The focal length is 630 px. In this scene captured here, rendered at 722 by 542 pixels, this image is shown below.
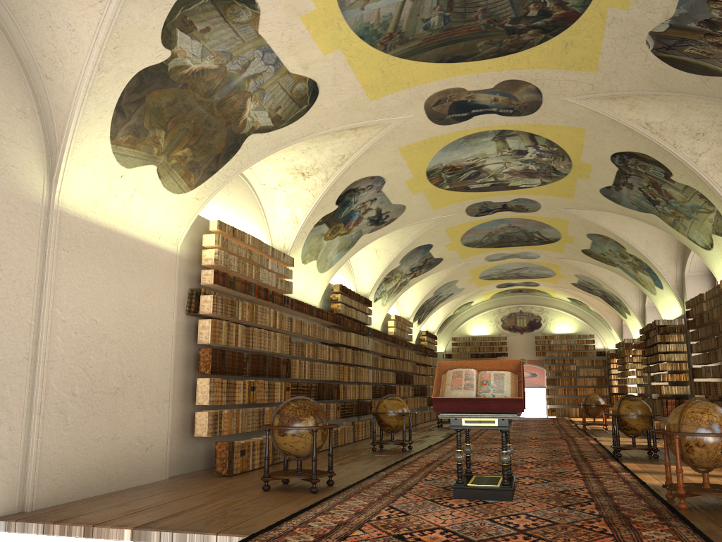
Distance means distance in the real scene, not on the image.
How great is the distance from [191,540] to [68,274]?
4249 mm

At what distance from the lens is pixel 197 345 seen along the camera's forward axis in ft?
40.5

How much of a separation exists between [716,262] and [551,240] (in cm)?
883

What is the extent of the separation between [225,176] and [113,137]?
9.68ft

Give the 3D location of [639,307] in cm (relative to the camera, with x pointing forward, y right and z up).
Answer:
(2815, 1256, -107)

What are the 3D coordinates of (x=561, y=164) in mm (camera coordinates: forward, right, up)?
(16237, 5210, 3081)

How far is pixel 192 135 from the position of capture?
1051 cm

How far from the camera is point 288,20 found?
372 inches

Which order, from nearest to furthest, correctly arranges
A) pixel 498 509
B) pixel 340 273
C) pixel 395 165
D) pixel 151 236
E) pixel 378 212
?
pixel 498 509
pixel 151 236
pixel 395 165
pixel 378 212
pixel 340 273

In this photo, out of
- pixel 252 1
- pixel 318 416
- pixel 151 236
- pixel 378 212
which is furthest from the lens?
pixel 378 212

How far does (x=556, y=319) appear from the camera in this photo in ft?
126

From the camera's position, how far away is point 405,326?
94.8 ft

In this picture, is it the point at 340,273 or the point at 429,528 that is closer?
the point at 429,528

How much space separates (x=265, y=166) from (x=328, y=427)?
712cm

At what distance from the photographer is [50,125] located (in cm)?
867

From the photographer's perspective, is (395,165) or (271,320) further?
(395,165)

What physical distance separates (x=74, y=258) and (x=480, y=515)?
21.6 feet

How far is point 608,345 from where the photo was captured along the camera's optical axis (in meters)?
37.4

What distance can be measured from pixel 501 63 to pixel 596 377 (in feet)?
97.7

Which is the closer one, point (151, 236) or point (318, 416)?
point (318, 416)

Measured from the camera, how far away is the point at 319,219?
1624 centimetres

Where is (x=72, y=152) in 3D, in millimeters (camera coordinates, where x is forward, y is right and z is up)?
(8735, -4024, 1825)

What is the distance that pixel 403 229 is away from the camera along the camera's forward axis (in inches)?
842
